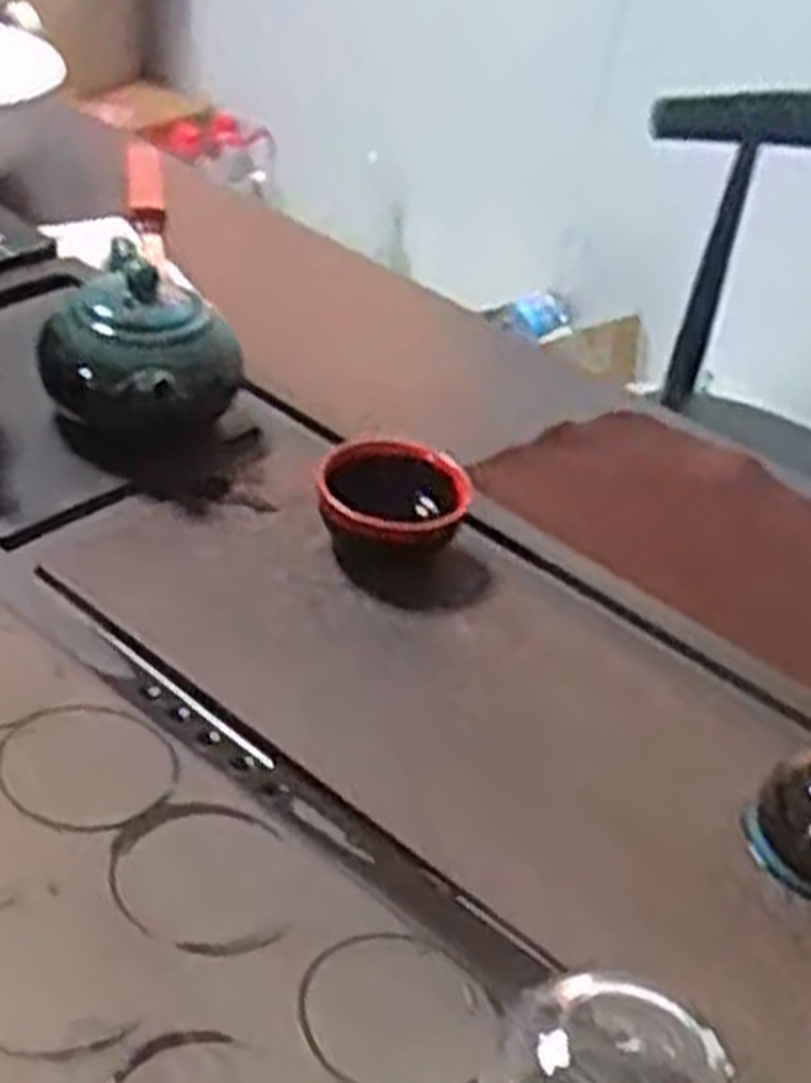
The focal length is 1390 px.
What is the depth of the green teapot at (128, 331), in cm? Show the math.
Endpoints: (63, 296), (209, 427)
Real size: about 8.5 cm
Size in pixels = sqrt((209 - 63)^2 + (427 - 296)^2) = 196 px
Depth = focal length * real size / size in pixels = 1390 * 8.5 / 196 = 60.3 cm
